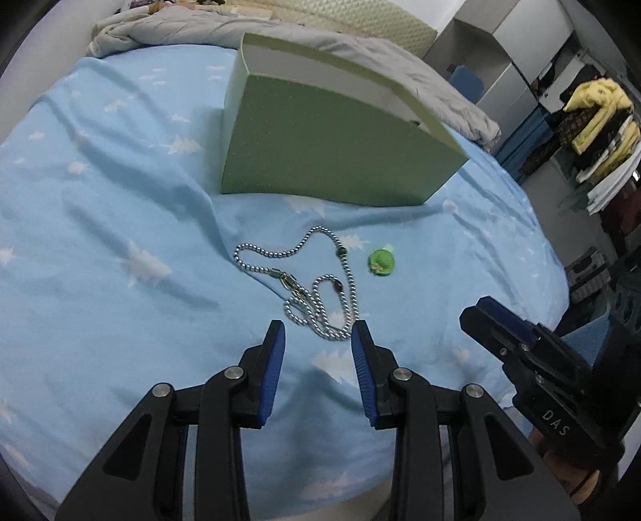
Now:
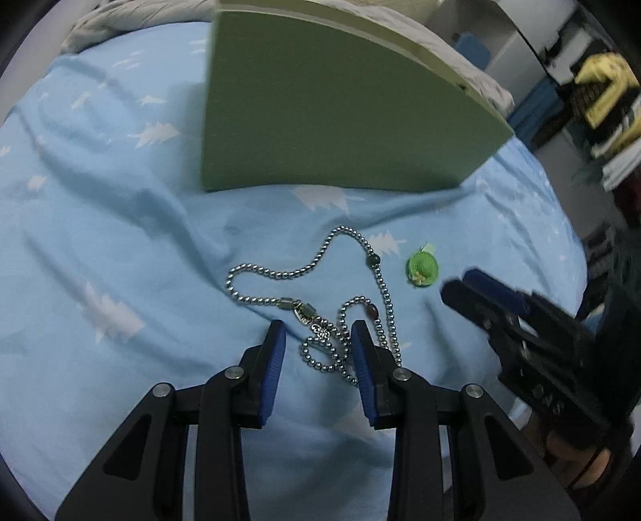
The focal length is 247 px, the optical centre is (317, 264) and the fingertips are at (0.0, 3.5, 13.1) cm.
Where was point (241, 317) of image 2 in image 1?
[243, 279]
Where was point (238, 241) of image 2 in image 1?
[243, 227]
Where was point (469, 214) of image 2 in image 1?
[434, 228]
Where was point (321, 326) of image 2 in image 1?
[299, 291]
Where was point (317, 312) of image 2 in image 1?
[297, 281]
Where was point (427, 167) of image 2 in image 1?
[394, 188]
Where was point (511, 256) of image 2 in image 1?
[474, 265]
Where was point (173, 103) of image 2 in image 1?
[197, 123]
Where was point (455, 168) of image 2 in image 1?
[418, 190]
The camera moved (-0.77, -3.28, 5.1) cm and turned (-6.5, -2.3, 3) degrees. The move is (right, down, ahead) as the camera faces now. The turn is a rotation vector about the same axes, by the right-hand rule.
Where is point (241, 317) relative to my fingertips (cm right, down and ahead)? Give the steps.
Same point in image 1: (243, 279)
Lens distortion: small
Without the rotation = (243, 279) rotated by (6.5, 2.3, -3) degrees = (254, 254)
Shift in y = 254 − 317 = -63 px
Pixels from centre = 254 − 264 = -10 px
Depth = (focal length × move down − pixels from centre × move ahead) ÷ shift = (247 × (-3.28) − (-10) × 5.1) ÷ (-63) = (-810.16 − (-51)) ÷ (-63) = -759.16 ÷ (-63) = 12.1 cm
Right of the camera ≈ -3.9 cm
Down from the camera ≈ 2.7 cm
From the fingertips = (right, down, depth) − fingertips = (-3.9, 2.7, 12.1) − (0.0, 3.5, 13.1) = (-3.9, -0.8, -1.0) cm
Between the fingers? maybe
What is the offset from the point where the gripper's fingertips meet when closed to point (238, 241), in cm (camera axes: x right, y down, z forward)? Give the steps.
Same point in image 1: (243, 227)
Lens distortion: small
Without the rotation = (243, 227) rotated by (6.5, 2.3, -3) degrees = (250, 202)
Shift in y = 202 − 241 = -39 px
Pixels from centre = 202 − 264 = -62 px
Depth = (focal length × move down − pixels from centre × move ahead) ÷ shift = (247 × (-3.28) − (-62) × 5.1) ÷ (-39) = (-810.16 − (-316.2)) ÷ (-39) = -493.96 ÷ (-39) = 12.7 cm
Right of the camera ≈ -4.3 cm
Down from the camera ≈ -1.2 cm
From the fingertips = (right, down, depth) − fingertips = (-4.3, -1.2, 12.7) − (0.0, 3.5, 13.1) = (-4.3, -4.7, -0.4) cm
Between the fingers? no
